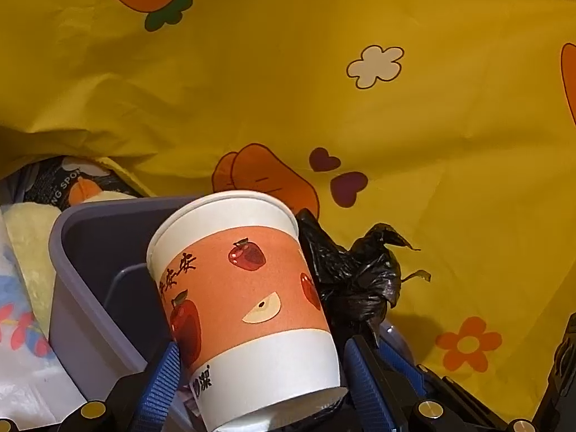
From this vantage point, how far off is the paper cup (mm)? 101
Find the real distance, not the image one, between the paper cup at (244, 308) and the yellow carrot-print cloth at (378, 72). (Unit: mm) 340
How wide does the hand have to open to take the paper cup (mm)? 52
